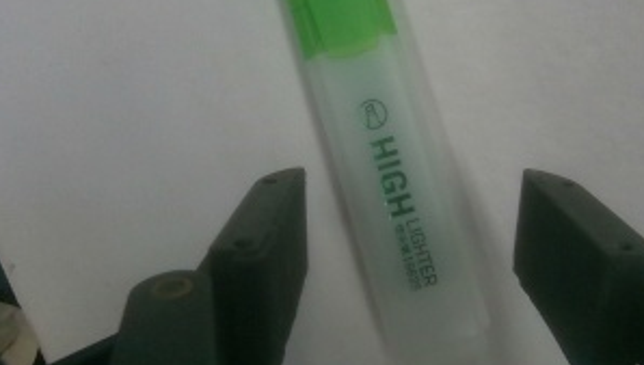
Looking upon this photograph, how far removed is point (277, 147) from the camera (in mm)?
131

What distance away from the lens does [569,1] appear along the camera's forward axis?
0.399 ft

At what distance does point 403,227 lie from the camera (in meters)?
0.112

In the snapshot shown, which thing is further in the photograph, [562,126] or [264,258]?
[562,126]

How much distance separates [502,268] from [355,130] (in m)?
0.057

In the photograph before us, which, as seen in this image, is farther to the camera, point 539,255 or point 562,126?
point 562,126

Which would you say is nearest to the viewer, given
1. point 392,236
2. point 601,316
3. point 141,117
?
point 601,316

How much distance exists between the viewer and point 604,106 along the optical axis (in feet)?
0.401

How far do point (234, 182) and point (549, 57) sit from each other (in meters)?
0.094

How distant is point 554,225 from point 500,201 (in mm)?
47

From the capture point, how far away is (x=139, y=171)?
0.443 ft

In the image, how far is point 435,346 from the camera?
0.116 m

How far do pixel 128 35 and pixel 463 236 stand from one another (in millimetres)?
107

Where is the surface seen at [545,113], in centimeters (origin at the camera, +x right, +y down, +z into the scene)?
(6.2, -1.9, 12.4)

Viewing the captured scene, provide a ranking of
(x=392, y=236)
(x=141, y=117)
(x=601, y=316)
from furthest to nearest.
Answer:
(x=141, y=117)
(x=392, y=236)
(x=601, y=316)

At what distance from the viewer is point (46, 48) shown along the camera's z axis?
135mm

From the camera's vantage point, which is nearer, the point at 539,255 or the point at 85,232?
the point at 539,255

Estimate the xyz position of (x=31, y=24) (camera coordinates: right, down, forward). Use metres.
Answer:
(-0.079, -0.043, 0.135)

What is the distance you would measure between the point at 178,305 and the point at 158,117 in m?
0.081

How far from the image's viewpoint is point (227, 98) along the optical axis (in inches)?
5.19

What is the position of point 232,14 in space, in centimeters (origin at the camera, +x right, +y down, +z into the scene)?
(-2.4, -4.6, 13.0)

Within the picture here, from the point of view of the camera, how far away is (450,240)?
0.369 feet
